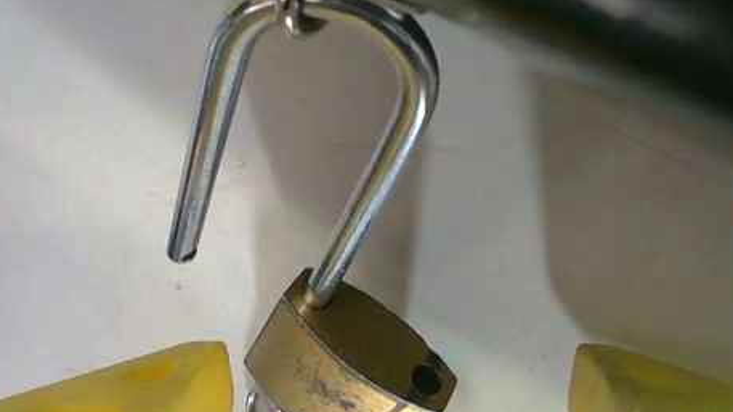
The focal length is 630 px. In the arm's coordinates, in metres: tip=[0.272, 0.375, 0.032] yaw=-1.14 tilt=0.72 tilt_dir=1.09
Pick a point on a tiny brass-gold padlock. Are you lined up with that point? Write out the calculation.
Tiny brass-gold padlock: at (348, 374)
Where the gripper would land if lowered straight down: (402, 374)
Offset right in the picture ≈ -0.005 m
Offset up in the picture ≈ 0.000 m
Picture right, in the arm's axes = (cos(yaw), sin(yaw)) = (cos(-1.14), sin(-1.14)) = (0.418, -0.909)
Picture up, in the arm's axes = (-sin(yaw), cos(yaw)) = (0.909, 0.418)
Move = offset right · picture right + offset up · picture up = -0.005 · (0.418, -0.909) + 0.000 · (0.909, 0.418) = (-0.002, 0.005) m
Goal = tip + move = (0.272, 0.375) + (-0.002, 0.005) = (0.270, 0.380) m
Distance to move = √((-0.002)² + 0.005²) = 0.005 m
Lined up (within 0.02 m)? 0.005 < 0.02, so yes
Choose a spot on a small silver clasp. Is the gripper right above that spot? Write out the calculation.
Small silver clasp: at (297, 5)
Where the gripper would land if lowered straight down: (402, 374)
Offset right in the picture ≈ 0.009 m, ignoring height (the point only appears left of the landing spot because of the viewpoint)
Offset up in the picture ≈ 0.044 m
Picture right, in the arm's axes = (cos(yaw), sin(yaw)) = (cos(-1.14), sin(-1.14)) = (0.418, -0.909)
Picture up, in the arm's axes = (-sin(yaw), cos(yaw)) = (0.909, 0.418)
Move = offset right · picture right + offset up · picture up = 0.009 · (0.418, -0.909) + 0.044 · (0.909, 0.418) = (0.044, 0.010) m
Goal = tip + move = (0.272, 0.375) + (0.044, 0.010) = (0.316, 0.385) m
Distance to move = √(0.044² + 0.010²) = 0.045 m
Lined up (within 0.02 m)? 0.045 ≥ 0.02, so no
